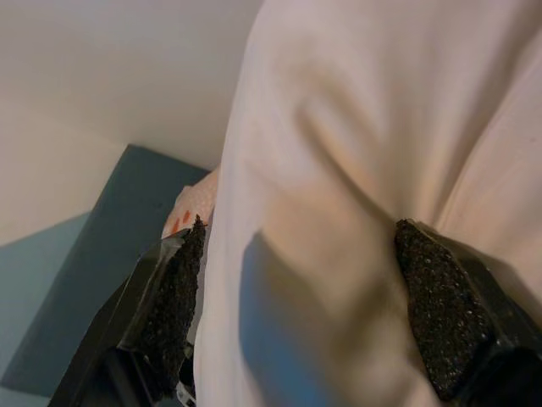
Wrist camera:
### Find the depth of point (358,130). A rough figure will do.
12 cm

### I'd like the distance from the camera to point (361,319). A rough figure will do.
9 cm

### How far off is point (438,381) from whoever took this picture? A rough figure will do.
8 cm

### the depth at point (474,292)? A rough figure will do.
7 cm

### what is distance between point (245,374) and point (474,292)
A rough figure will do.
6 cm

### what depth is point (518,171) at
A rough figure will do.
9 cm

### More than 5 cm between the camera and point (245,374)?
yes

